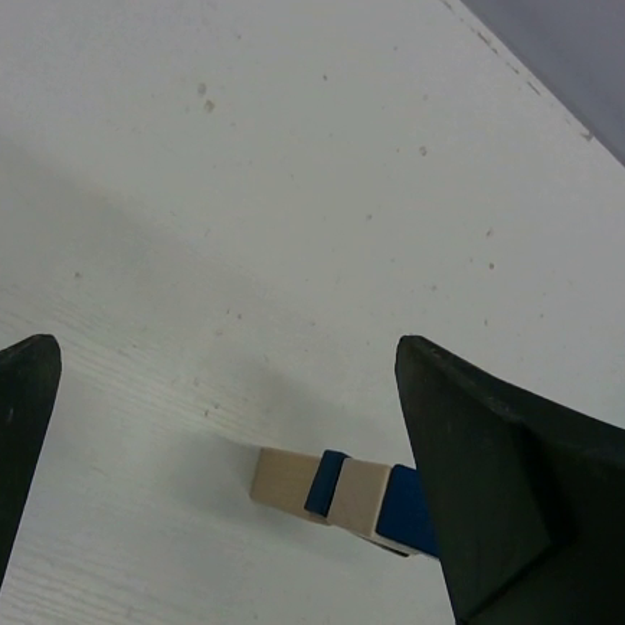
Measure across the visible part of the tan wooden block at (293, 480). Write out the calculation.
True span ≈ 3.1 cm
Endpoints: (287, 511), (300, 454)
Span in pixels = sqrt((300 - 287)^2 + (511 - 454)^2) = 58 px
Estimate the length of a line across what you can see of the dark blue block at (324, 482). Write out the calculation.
True span ≈ 3.1 cm
Endpoints: (314, 512), (336, 451)
Span in pixels = sqrt((336 - 314)^2 + (512 - 451)^2) = 65 px
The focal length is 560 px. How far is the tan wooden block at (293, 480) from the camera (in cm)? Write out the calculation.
Depth = focal length * true span / span in pixels = 560 * 3.1 / 58 = 29.9 cm
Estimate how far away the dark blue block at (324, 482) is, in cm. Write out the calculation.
Depth = focal length * true span / span in pixels = 560 * 3.1 / 65 = 26.7 cm
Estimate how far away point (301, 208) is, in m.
0.37
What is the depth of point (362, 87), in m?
0.42
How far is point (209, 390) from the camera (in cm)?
31.9
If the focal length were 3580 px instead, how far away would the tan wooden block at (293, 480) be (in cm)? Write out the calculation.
Depth = focal length * true span / span in pixels = 3580 * 3.1 / 58 = 191.3 cm
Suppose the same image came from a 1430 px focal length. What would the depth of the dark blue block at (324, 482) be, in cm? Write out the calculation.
Depth = focal length * true span / span in pixels = 1430 * 3.1 / 65 = 68.2 cm
